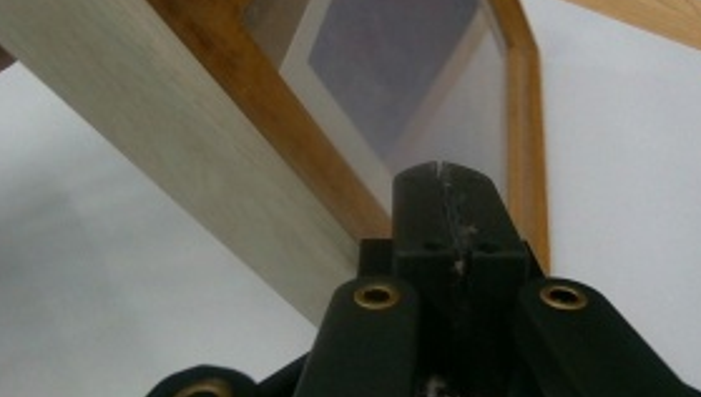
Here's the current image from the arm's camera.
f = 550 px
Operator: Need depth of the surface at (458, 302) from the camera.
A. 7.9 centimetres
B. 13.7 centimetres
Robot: A
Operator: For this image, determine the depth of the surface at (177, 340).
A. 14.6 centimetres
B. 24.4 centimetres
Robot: B
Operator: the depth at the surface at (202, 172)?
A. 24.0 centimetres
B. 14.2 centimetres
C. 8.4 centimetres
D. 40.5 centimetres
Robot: C
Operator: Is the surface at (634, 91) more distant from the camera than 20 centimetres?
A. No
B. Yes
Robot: B
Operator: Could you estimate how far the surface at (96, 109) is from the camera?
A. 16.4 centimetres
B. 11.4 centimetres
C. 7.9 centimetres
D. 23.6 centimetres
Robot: C
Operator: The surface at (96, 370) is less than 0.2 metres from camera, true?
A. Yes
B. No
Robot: B
